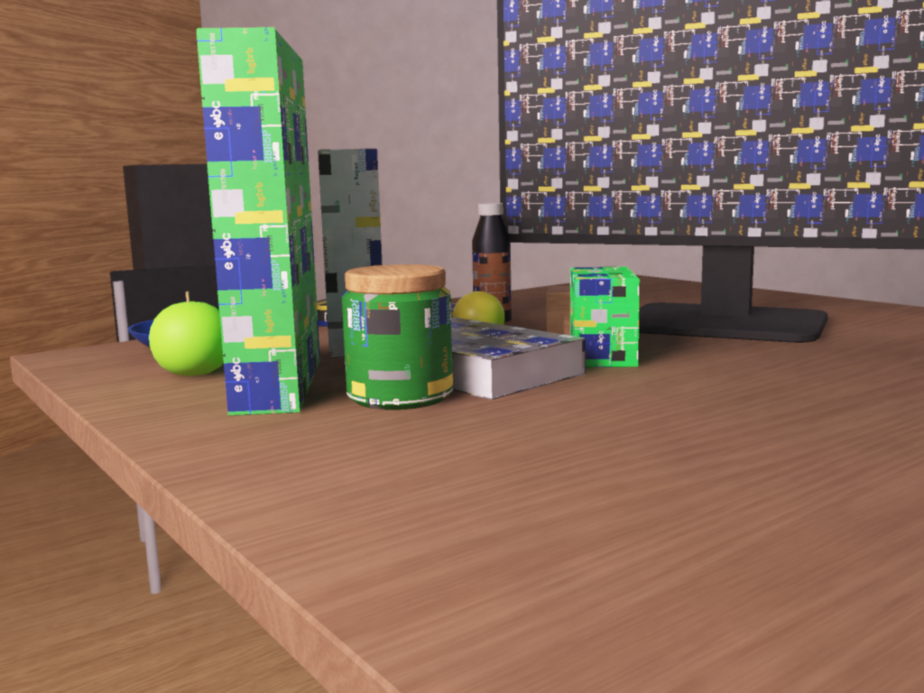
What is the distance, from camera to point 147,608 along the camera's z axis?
2324 millimetres

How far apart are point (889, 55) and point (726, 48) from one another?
16.4cm

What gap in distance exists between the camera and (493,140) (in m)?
4.21

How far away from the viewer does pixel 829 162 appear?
3.095 ft

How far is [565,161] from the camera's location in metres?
1.07

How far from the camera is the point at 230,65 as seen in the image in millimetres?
645

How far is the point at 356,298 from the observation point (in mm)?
691

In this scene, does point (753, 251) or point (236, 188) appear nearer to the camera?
point (236, 188)

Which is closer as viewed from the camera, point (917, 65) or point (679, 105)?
point (917, 65)

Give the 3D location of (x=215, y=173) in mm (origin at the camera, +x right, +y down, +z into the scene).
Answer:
(-186, -130, 660)

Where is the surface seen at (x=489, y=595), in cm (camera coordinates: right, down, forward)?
(1.2, 11.2, 39.6)

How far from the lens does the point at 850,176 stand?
36.89 inches

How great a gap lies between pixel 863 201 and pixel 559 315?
1.130ft

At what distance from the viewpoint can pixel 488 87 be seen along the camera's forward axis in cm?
416.5

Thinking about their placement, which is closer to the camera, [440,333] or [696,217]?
[440,333]

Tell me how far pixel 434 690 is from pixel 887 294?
3.86m

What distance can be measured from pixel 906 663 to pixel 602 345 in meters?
0.51

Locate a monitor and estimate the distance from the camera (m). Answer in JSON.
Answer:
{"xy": [714, 137], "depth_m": 0.990}
